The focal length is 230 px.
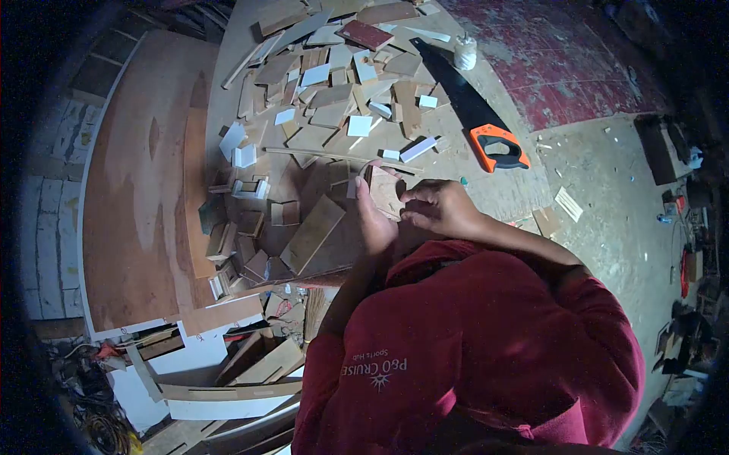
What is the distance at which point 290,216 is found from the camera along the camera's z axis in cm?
64.1

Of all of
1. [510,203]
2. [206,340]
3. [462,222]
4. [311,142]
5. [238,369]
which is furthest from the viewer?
[238,369]

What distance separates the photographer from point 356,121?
0.59m

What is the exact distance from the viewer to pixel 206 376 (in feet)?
2.92

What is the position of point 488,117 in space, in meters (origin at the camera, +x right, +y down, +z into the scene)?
(0.302, -0.321, 0.526)

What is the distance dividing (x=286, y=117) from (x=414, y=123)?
16.49 inches

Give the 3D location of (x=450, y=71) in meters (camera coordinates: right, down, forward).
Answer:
(0.217, -0.488, 0.543)

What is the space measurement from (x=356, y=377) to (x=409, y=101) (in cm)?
63.9

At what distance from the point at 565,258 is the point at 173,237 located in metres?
1.56

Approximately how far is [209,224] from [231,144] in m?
0.32

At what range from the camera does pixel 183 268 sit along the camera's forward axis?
90.5cm

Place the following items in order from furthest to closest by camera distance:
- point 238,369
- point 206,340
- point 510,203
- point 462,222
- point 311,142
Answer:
1. point 238,369
2. point 206,340
3. point 311,142
4. point 510,203
5. point 462,222

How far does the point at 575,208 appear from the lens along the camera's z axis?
1.04 meters

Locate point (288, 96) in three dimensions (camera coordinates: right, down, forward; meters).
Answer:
(-0.306, -0.481, 0.659)

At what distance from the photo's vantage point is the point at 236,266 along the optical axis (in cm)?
70.3

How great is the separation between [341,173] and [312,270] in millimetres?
282

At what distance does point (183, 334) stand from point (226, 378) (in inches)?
14.38

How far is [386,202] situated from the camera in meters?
0.35

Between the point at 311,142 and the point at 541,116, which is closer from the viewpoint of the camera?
the point at 311,142

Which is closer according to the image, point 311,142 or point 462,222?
point 462,222

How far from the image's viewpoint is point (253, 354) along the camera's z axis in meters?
1.26

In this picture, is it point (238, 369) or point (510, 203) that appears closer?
point (510, 203)

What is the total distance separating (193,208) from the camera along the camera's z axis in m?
1.06
